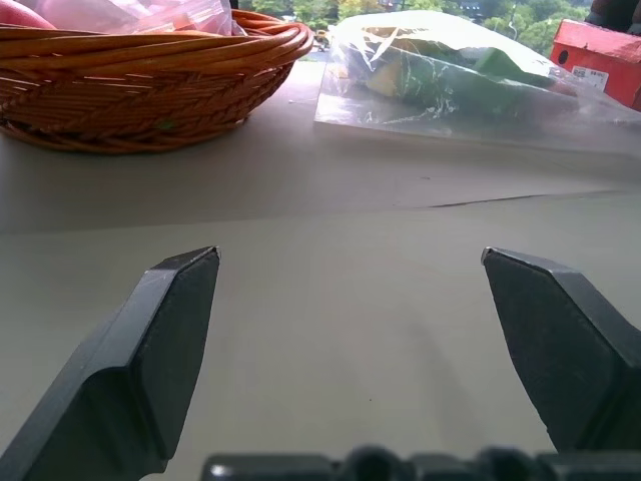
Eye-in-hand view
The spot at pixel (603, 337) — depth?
~6 centimeters
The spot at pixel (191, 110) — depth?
~24 centimeters
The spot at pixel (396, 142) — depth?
~32 centimeters
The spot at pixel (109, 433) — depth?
~6 centimeters
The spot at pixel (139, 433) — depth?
~7 centimeters
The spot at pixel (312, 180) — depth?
~25 centimeters
